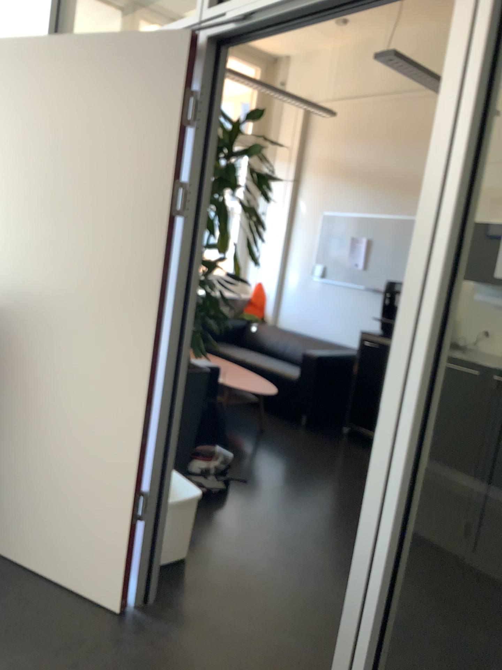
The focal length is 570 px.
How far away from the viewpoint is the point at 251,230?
296cm

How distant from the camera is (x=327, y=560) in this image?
107 inches

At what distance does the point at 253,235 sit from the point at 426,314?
1.82 m

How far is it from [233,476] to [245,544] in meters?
0.76

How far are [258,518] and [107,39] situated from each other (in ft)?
7.78

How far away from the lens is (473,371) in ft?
12.9

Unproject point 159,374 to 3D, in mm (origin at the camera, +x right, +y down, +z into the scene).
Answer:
(-336, 149, 2053)

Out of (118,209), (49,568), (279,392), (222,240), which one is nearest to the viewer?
(118,209)

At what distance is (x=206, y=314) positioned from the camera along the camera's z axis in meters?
2.92

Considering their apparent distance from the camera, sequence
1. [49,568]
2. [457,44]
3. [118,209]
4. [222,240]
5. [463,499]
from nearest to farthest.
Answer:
[457,44], [118,209], [49,568], [222,240], [463,499]

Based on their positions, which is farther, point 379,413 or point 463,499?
point 463,499

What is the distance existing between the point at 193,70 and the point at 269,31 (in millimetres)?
304

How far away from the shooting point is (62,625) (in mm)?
2027

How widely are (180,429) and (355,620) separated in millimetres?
1822

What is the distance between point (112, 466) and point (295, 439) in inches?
99.3

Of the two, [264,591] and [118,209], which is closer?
[118,209]

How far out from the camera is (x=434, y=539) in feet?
10.3

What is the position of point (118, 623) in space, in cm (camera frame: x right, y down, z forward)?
(-49, 106, 208)

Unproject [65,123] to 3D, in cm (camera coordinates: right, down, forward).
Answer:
(-69, -78, 210)

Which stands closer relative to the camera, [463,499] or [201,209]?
[201,209]

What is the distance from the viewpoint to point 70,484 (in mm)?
2197

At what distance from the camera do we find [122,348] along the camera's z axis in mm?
2051

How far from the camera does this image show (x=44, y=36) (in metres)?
2.14
